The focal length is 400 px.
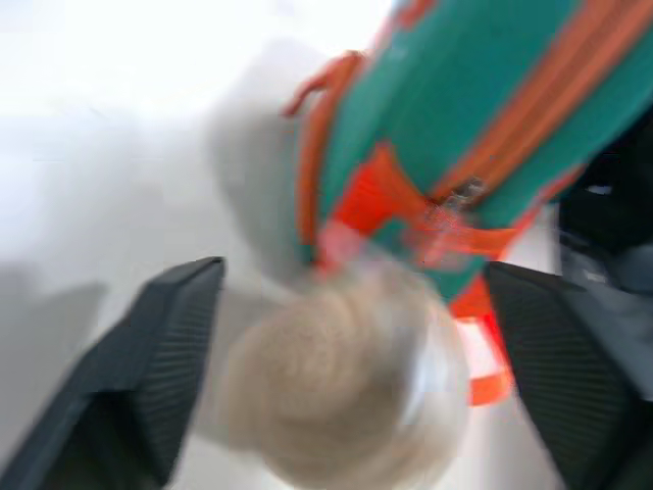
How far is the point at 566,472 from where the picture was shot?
2.80 inches

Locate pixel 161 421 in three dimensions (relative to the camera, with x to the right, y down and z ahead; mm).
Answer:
(-27, 28, 65)

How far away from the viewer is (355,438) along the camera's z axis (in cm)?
9.1

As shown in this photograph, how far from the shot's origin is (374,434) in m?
0.091

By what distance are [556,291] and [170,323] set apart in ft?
0.234

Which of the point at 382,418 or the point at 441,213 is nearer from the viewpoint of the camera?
the point at 382,418

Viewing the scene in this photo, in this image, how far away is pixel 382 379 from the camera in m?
0.095

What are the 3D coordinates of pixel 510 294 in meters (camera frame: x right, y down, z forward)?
(0.043, 0.011, 0.093)

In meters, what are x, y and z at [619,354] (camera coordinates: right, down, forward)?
(0.046, 0.017, 0.062)

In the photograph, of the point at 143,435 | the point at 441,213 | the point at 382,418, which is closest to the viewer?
the point at 143,435

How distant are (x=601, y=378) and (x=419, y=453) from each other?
46 mm

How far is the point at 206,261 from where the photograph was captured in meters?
0.094

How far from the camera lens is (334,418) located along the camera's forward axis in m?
0.093

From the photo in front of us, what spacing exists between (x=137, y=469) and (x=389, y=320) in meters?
0.064

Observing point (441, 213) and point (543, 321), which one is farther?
point (441, 213)

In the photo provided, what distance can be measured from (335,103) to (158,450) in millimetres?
140

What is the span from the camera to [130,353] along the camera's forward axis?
2.48 inches

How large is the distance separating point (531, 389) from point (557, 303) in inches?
0.82

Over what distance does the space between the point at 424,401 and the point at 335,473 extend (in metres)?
0.026

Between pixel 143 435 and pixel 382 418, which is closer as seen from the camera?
pixel 143 435

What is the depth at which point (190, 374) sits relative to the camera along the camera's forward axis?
77 mm

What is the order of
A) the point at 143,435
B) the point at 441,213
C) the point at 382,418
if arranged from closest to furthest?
the point at 143,435, the point at 382,418, the point at 441,213

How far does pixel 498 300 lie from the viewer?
98 millimetres
